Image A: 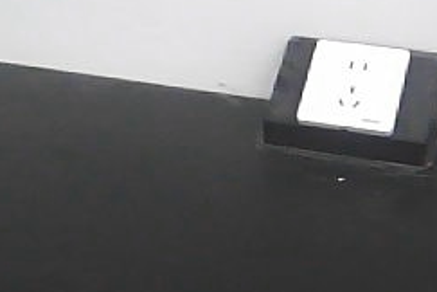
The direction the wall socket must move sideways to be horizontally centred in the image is left.
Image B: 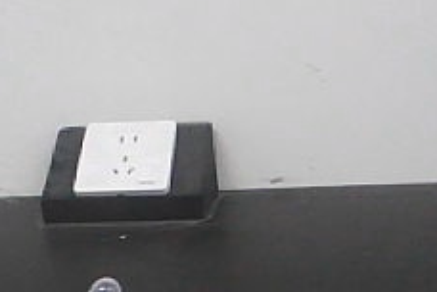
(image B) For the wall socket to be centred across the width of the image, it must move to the right.
